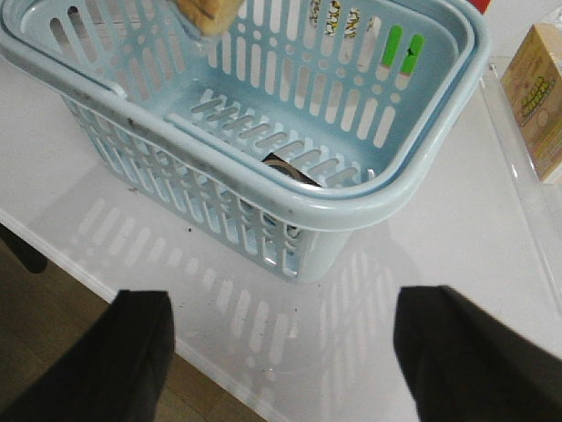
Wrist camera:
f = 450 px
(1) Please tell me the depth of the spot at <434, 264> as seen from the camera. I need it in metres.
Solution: 0.43 metres
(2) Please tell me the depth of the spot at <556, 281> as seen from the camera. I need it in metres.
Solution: 0.42 metres
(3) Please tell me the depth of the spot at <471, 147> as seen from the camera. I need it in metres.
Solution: 0.51 metres
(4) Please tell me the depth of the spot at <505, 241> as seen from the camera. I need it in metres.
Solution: 0.44 metres
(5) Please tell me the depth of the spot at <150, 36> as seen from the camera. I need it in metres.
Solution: 0.44 metres
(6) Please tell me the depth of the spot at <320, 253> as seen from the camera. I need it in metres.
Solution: 0.33 metres
